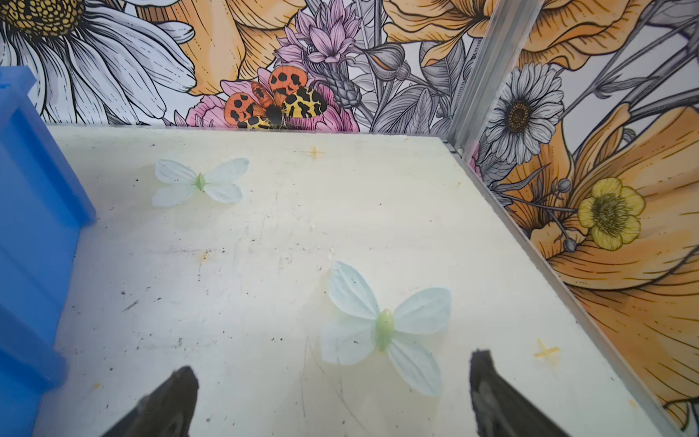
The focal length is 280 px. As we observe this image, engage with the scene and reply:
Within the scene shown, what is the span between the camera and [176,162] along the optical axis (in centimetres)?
32.1

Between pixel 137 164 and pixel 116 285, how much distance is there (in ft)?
0.54

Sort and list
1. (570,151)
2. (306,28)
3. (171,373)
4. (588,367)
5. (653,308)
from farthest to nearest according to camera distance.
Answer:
(306,28), (570,151), (653,308), (588,367), (171,373)

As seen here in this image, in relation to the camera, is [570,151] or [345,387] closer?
[345,387]

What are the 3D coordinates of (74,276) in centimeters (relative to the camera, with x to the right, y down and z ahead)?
(-21.6, 4.2, 20.3)

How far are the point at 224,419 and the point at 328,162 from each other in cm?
27.5

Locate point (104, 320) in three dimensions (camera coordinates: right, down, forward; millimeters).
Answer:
(-173, 67, 185)

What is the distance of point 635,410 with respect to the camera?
0.20 m

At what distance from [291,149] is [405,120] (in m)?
0.22

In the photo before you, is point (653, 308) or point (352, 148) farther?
point (352, 148)

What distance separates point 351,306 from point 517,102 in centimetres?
36.5

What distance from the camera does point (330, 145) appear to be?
39.4 cm

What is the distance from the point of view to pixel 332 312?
0.22 m

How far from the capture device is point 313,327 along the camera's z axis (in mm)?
205

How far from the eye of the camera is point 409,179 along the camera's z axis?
36.1cm

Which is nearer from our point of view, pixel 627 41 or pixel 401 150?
pixel 627 41

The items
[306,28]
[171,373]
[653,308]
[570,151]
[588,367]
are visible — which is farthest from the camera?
[306,28]

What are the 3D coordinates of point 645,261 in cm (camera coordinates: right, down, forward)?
(26.6, 3.6, 26.5)

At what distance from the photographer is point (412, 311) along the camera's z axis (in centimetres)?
22.8

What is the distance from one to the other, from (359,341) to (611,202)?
28.7 centimetres

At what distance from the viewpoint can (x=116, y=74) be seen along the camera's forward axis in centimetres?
35.4

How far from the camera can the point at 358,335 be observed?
0.21m

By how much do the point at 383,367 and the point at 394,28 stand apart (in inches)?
15.44
